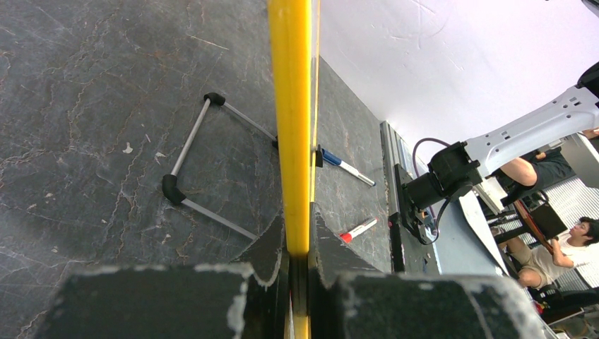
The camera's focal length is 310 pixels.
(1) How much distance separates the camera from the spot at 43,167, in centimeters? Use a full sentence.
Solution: The depth of the spot at 43,167 is 18.7 centimeters.
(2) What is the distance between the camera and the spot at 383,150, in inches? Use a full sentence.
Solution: The spot at 383,150 is at a depth of 29.5 inches.
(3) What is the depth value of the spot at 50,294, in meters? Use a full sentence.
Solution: Measured from the camera, the spot at 50,294 is 0.158 meters away.
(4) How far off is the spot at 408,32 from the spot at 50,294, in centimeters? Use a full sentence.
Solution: From the spot at 50,294 to the spot at 408,32 it is 79.5 centimeters.
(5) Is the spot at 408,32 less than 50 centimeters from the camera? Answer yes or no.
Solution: No.
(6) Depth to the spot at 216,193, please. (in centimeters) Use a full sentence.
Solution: The range from the camera to the spot at 216,193 is 27.7 centimeters.
